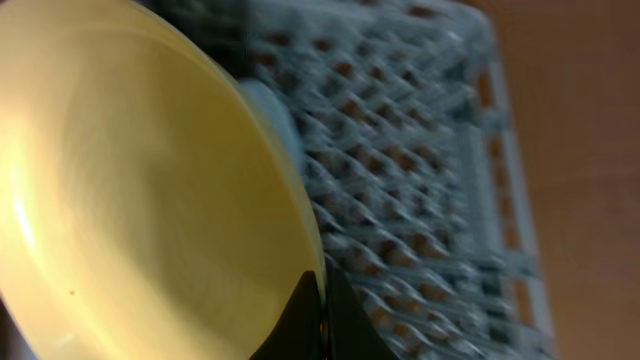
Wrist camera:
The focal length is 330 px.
i need the depth for the spot at pixel (252, 51)
Use cm. Digits only.
37.1
How far away does the spot at pixel (474, 71) sit from the point where this was shot (cm)? Digits only.
45.1
Distance of the spot at pixel (561, 287) from the lens (cm)? Digits only.
51.1
